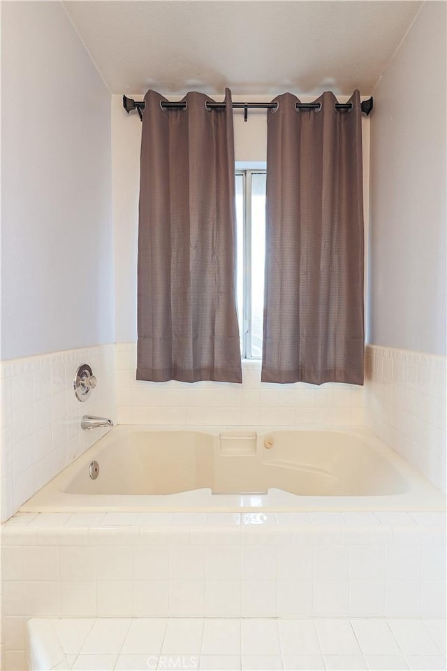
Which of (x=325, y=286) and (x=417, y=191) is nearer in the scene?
(x=417, y=191)

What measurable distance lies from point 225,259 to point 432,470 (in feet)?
4.47

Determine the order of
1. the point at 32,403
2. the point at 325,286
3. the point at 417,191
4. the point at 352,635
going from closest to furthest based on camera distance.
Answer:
1. the point at 352,635
2. the point at 32,403
3. the point at 417,191
4. the point at 325,286

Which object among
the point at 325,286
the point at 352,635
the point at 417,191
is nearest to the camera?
the point at 352,635

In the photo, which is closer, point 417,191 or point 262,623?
point 262,623

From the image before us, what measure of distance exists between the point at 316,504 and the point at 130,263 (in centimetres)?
163

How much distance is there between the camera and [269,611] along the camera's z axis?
3.47 feet

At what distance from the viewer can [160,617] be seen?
1059mm

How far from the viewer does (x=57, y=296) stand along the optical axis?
1485 millimetres

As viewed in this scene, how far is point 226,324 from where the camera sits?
200cm

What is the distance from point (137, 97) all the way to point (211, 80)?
1.53ft

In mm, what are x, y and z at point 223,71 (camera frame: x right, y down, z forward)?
(2, -1374, 1877)

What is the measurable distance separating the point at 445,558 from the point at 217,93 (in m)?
2.37

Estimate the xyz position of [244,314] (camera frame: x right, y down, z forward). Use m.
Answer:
(0.13, -0.13, 2.26)

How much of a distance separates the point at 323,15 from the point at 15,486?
2.19 m

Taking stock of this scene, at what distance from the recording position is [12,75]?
117cm

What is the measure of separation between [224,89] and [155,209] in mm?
792

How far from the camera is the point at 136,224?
2143 millimetres

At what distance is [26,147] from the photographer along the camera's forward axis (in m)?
1.25

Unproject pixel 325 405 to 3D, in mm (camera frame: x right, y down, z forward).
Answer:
(597, 408, 2115)

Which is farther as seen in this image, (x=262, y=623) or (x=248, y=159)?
(x=248, y=159)

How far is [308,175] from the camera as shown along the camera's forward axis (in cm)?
197

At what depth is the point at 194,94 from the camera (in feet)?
6.34
